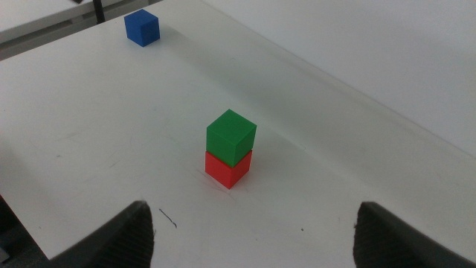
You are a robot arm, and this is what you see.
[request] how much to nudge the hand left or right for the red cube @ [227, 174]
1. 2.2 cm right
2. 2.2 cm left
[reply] 2.
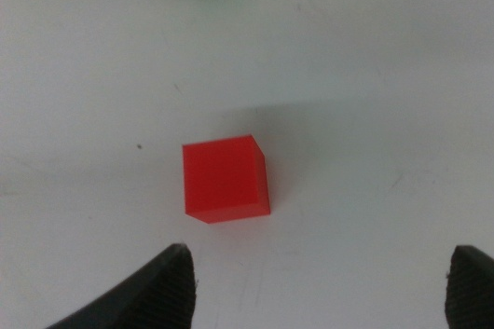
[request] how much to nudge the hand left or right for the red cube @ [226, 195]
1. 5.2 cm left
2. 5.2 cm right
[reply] 1.
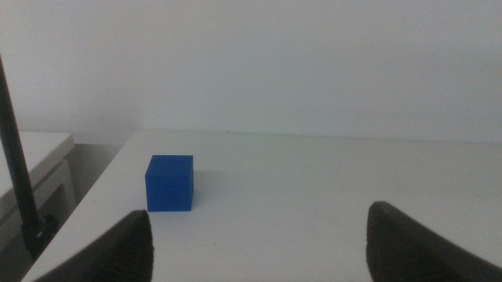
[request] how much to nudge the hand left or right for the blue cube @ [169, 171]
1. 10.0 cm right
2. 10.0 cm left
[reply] 2.
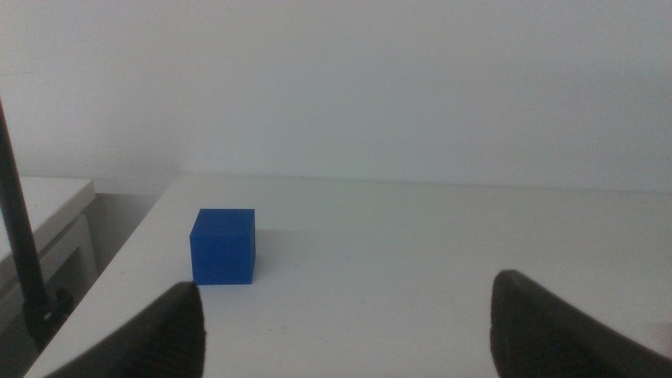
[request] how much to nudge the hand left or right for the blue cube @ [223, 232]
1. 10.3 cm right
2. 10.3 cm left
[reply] 2.
